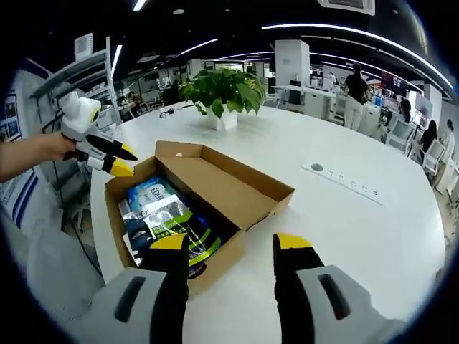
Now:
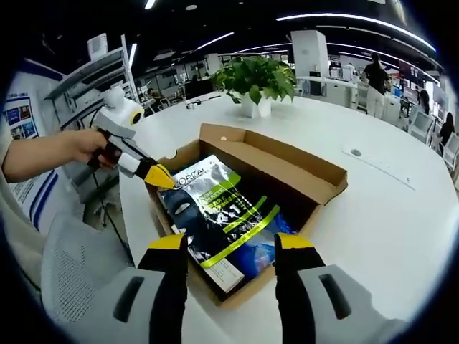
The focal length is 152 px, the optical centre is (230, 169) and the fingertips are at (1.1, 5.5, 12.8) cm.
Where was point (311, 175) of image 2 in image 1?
[258, 192]
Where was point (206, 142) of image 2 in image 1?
[159, 160]
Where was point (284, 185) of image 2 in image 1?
[213, 208]
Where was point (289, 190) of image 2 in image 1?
[217, 213]
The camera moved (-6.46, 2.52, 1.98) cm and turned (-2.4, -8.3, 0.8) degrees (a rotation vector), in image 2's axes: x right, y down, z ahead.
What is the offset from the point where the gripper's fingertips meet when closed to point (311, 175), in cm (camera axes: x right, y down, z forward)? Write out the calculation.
Match in image 1: (258, 192)
Lens distortion: too large to triangulate
Depth by eye ≈ 28.4 cm
Right of the camera ≈ 17.0 cm
Down from the camera ≈ 1.2 cm
Offset = (right, down, depth) - fingertips = (17.0, 1.2, 28.4) - (1.1, 5.5, 12.8) = (15.9, -4.3, 15.6) cm
Between the fingers? no
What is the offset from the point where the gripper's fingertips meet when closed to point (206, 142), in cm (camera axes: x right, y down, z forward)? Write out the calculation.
Match in image 1: (159, 160)
Lens distortion: too large to triangulate
Depth by eye ≈ 32.7 cm
Right of the camera = (x - centre x) · depth / focal length = (206 - 230) · 32.7 / 152 = -5.2 cm
Down from the camera = (y - centre y) · depth / focal length = (142 - 169) · 32.7 / 152 = -5.8 cm
Offset = (right, down, depth) - fingertips = (-5.2, -5.8, 32.7) - (1.1, 5.5, 12.8) = (-6.3, -11.3, 19.9) cm
Between the fingers? no
